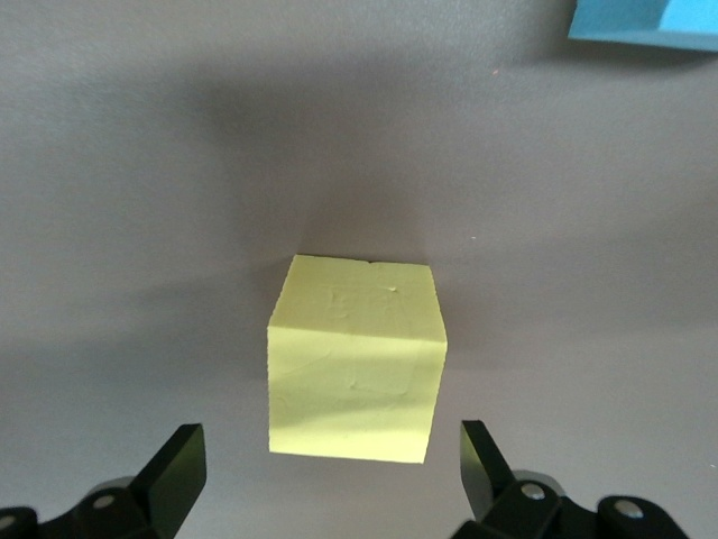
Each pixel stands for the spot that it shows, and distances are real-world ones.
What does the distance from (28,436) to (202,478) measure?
184 millimetres

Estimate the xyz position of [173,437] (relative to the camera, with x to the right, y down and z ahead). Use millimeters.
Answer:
(-59, 52, 135)

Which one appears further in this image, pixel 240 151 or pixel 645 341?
pixel 645 341

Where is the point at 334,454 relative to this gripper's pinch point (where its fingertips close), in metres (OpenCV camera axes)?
(0.000, 0.013, 0.008)

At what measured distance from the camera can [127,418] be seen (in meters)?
0.247

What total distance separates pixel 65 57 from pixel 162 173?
5.3 centimetres

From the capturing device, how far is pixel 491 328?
214mm

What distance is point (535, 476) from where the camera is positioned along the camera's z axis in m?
0.109

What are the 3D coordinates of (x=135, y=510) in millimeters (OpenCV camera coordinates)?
(-53, 56, 100)

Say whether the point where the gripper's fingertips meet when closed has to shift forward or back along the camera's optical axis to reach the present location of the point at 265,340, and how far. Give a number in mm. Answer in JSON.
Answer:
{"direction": "forward", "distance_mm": 57}

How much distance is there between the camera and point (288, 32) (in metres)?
0.158

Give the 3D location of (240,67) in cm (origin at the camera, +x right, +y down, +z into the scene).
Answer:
(-4.6, -7.7, 16.4)

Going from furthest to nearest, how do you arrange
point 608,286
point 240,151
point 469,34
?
point 608,286, point 240,151, point 469,34

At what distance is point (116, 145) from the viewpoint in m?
0.178

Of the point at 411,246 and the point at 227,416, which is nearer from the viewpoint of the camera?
the point at 411,246

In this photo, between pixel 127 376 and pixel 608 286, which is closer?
pixel 608 286

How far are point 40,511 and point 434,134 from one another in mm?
346

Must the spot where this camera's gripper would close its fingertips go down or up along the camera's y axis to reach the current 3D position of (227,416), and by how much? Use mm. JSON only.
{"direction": "down", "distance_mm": 22}

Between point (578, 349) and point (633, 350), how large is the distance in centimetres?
2.8

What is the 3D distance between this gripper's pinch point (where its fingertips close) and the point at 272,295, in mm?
73

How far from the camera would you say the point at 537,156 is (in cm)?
17.6

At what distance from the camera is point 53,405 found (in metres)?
0.245

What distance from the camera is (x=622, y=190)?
181 mm

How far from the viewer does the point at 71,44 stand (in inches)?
6.37

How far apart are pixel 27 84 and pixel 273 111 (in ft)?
0.317

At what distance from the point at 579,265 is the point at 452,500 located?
0.170 meters

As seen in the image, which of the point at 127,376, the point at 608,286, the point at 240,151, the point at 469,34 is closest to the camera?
the point at 469,34
